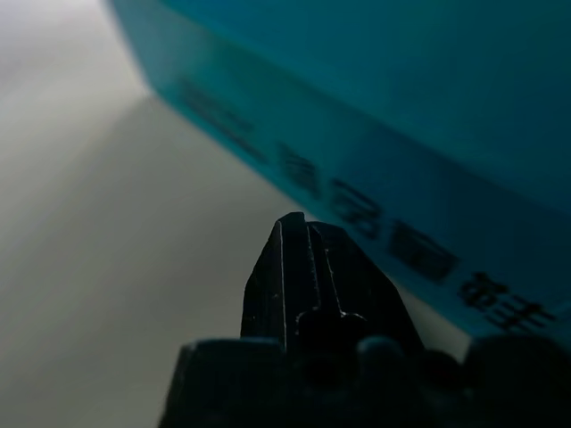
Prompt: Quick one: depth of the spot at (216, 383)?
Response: ~5.5 cm

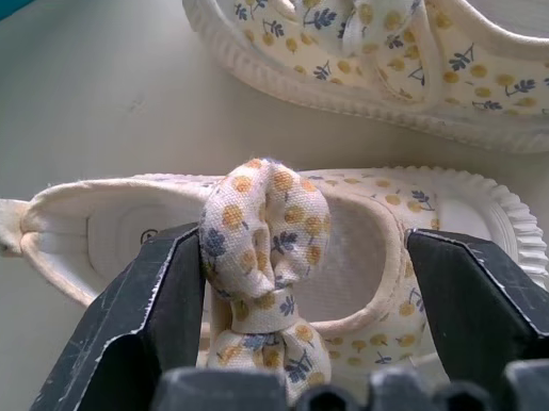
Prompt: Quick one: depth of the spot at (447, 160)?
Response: ~15.9 cm

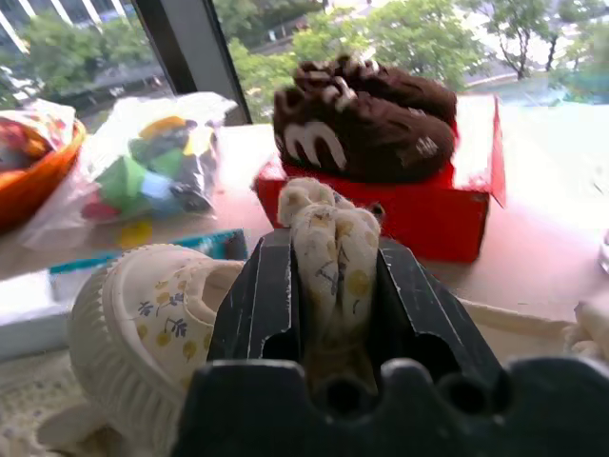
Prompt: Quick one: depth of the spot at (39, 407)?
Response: ~20.8 cm

